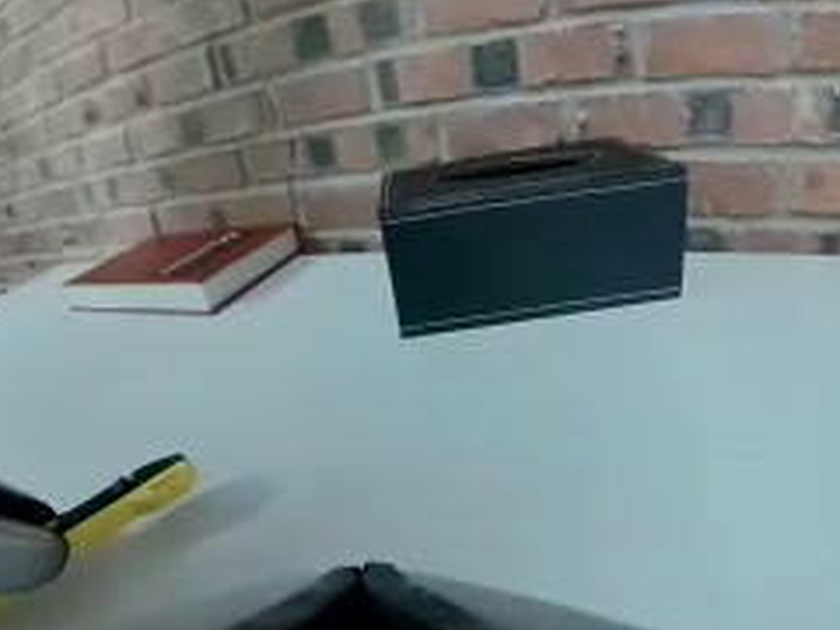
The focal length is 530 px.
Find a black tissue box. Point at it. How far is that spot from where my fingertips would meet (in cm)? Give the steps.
Where the fingertips would meet: at (339, 552), depth ≈ 10.7 cm
Black tissue box: at (498, 239), depth ≈ 32.9 cm
Forward = object depth − fingertip depth = 32.9 − 10.7 = 22.2 cm
Right of the fingertips ≈ 8.8 cm
Down from the fingertips ≈ -9.4 cm
Straight-line distance = √(forward² + right² + down²) = √(22.2² + 8.8² + (-9.4)²) = 25.7 cm
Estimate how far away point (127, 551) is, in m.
0.234
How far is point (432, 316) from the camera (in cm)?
35.7
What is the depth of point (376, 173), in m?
0.525
